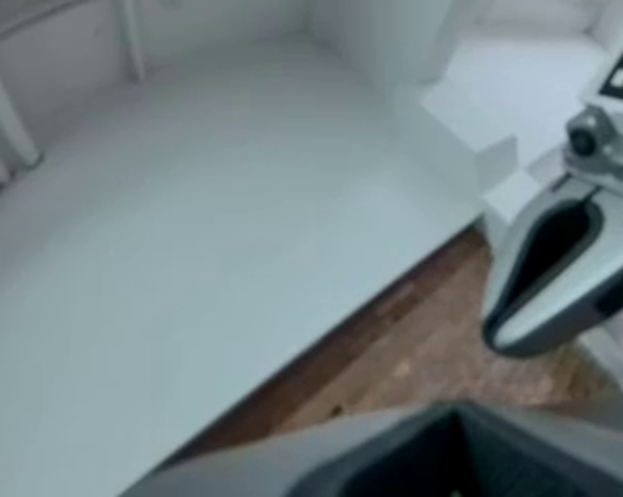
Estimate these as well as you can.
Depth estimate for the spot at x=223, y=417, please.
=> roughly 0.991 m
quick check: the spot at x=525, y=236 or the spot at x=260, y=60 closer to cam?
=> the spot at x=525, y=236
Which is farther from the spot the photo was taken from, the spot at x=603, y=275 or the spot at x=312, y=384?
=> the spot at x=312, y=384
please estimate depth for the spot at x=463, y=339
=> roughly 1.102 m
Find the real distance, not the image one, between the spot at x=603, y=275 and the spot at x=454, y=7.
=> roughly 1.462 m
